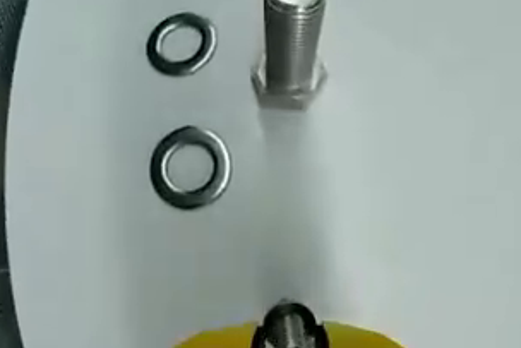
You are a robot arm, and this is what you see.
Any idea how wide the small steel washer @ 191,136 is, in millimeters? 36
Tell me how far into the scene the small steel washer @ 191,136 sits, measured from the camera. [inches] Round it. 6
